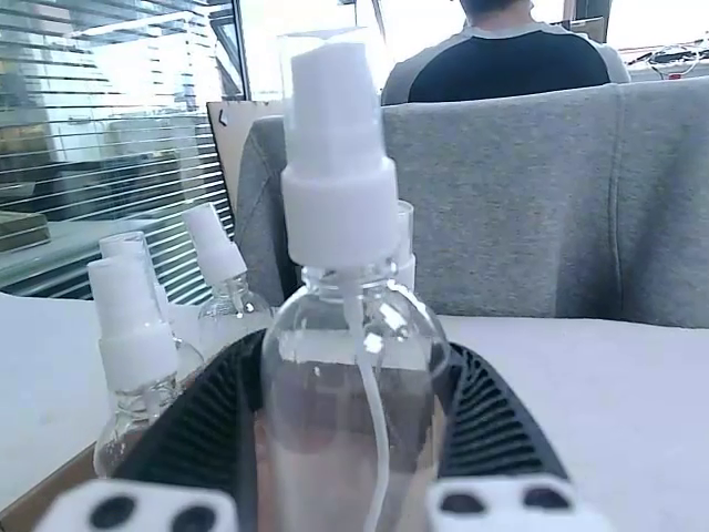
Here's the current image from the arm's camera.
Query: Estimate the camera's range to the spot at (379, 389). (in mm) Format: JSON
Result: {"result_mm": 103}
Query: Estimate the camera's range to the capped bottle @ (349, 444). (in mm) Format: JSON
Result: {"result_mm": 106}
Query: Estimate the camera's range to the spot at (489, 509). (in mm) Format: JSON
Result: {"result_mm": 71}
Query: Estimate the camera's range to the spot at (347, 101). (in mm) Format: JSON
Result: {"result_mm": 89}
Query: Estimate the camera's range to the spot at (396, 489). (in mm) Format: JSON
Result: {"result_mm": 110}
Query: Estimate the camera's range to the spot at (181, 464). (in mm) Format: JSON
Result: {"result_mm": 83}
